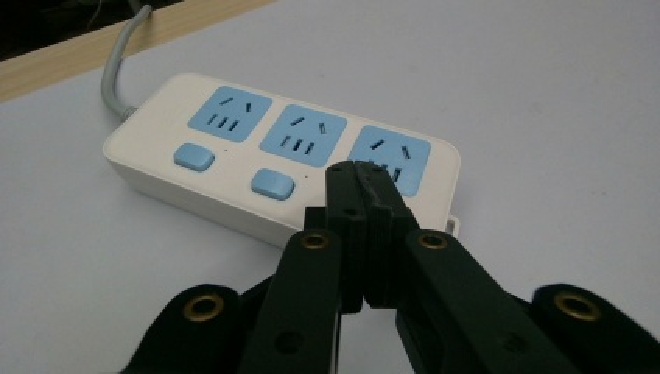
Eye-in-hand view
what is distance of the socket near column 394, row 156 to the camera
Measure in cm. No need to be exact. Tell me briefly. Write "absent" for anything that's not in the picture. About 16 centimetres from the camera.
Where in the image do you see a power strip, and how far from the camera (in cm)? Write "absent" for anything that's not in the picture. column 234, row 147, 16 centimetres
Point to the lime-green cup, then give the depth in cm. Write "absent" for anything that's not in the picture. absent
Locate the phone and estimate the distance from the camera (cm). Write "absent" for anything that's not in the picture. absent
